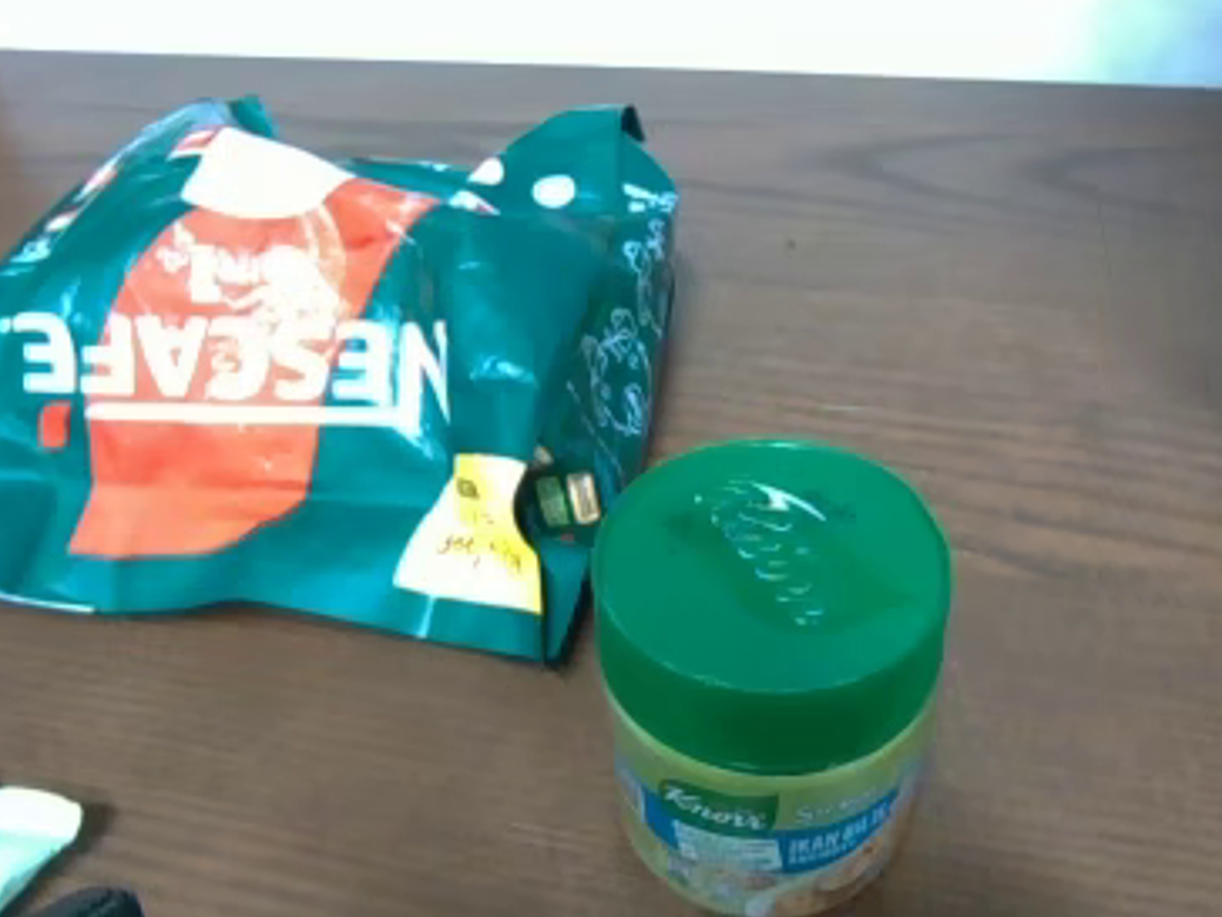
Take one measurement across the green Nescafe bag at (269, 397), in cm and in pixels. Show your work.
True span: about 12.4 cm
Edges: (248, 600), (295, 149)
Apparent span = sqrt((295 - 248)^2 + (600 - 149)^2) = 453 px
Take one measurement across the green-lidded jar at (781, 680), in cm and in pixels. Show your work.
True span: about 5.9 cm
Edges: (605, 680), (938, 680)
Apparent span = 938 - 605 = 333 px
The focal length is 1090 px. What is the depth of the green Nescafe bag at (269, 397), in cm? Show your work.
Depth = focal length * true span / apparent span = 1090 * 12.4 / 453 = 29.8 cm
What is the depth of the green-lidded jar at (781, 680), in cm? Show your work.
Depth = focal length * true span / apparent span = 1090 * 5.9 / 333 = 19.3 cm
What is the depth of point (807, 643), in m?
0.186
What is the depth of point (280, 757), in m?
0.272
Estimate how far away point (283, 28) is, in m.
0.599
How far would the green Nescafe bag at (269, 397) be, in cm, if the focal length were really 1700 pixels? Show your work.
Depth = focal length * true span / apparent span = 1700 * 12.4 / 453 = 46.5 cm
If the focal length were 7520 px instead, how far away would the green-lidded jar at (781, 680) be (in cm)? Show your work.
Depth = focal length * true span / apparent span = 7520 * 5.9 / 333 = 133.2 cm
